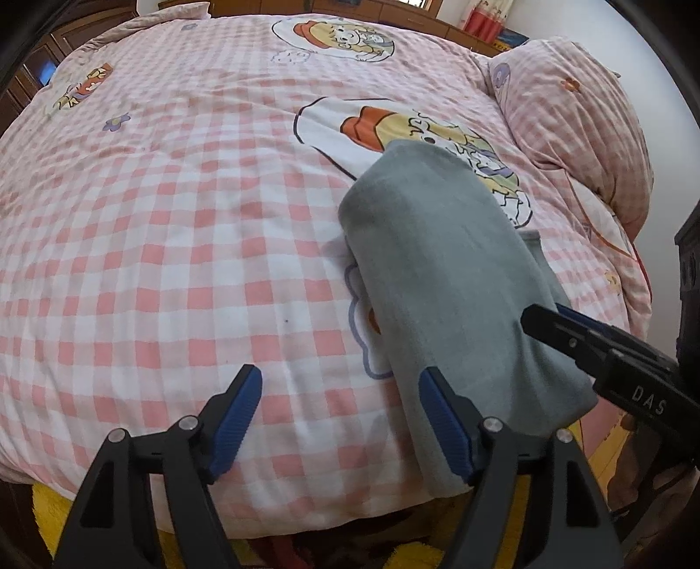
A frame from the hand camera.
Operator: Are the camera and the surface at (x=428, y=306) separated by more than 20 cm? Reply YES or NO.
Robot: NO.
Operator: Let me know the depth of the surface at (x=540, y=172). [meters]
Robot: 0.348
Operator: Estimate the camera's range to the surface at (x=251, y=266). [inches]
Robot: 6.5
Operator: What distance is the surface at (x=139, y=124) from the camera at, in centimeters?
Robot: 22.5
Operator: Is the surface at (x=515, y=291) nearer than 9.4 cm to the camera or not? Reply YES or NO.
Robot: NO.
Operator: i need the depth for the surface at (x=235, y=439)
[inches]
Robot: 3.2
